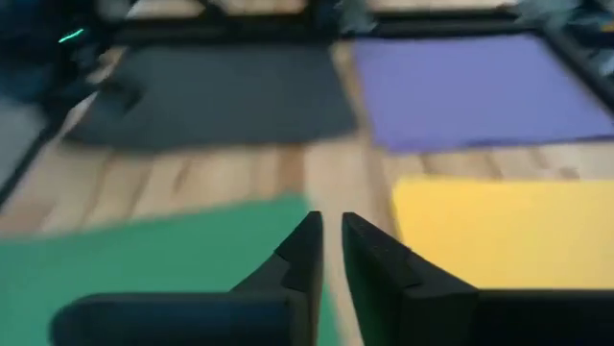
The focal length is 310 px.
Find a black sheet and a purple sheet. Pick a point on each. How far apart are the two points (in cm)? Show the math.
Black sheet: at (237, 94), depth ~ 42.6 cm
Purple sheet: at (459, 92), depth ~ 43.3 cm
Gap in the image plane ~ 30.6 cm
Depth gap = 43.3 - 42.6 = 0.7 cm
Straight-line distance = sqrt(gap in the image plane**2 + depth gap**2) = sqrt(30.6**2 + 0.7**2) = 30.6 cm
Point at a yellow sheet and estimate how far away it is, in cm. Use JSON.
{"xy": [519, 234], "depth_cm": 30.4}
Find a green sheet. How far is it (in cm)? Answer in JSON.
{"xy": [167, 255], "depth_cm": 29.2}
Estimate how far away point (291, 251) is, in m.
0.07
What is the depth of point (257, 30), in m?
0.52
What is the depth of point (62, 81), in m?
0.32
